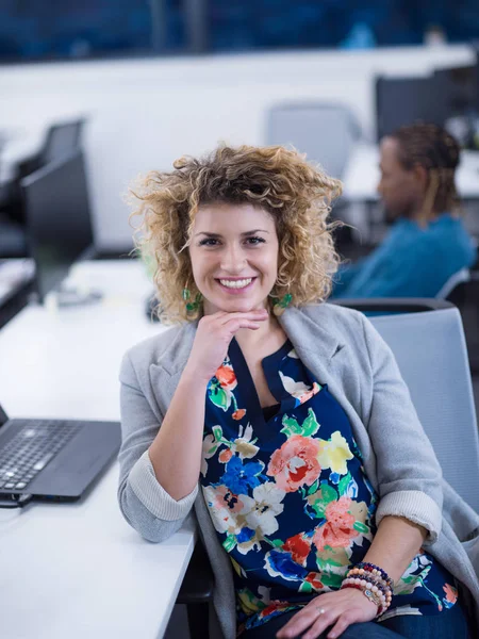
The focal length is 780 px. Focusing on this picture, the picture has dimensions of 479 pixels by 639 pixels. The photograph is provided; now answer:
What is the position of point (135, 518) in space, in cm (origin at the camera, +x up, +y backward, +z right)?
(-32, -126, -17)

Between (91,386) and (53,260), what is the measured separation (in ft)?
1.79

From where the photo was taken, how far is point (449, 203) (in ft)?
8.04

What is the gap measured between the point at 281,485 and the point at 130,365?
338 mm

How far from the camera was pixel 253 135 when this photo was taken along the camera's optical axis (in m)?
5.33

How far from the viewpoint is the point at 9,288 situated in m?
2.56

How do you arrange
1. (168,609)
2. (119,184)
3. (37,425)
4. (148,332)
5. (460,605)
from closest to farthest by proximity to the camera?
(168,609) < (460,605) < (37,425) < (148,332) < (119,184)

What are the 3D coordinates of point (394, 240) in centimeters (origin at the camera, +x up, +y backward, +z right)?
(25, -245, 49)

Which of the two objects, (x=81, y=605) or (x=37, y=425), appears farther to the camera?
(x=37, y=425)

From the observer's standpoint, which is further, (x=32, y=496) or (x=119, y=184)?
(x=119, y=184)

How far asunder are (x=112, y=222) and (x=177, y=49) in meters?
1.27

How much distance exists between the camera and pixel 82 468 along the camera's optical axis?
1494mm

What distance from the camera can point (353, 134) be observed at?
4.65 m

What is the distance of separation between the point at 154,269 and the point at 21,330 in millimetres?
891

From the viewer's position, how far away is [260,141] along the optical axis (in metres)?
5.24

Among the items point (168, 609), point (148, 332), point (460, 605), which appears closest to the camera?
point (168, 609)

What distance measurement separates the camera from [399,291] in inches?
93.0

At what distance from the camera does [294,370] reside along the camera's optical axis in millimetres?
1400

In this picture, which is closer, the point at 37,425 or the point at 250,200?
the point at 250,200

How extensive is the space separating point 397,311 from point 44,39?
469cm

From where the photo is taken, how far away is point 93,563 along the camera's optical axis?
124cm

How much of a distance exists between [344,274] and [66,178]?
0.99 meters

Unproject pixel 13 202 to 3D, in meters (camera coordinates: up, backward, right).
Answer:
(0.62, -4.11, -1.20)
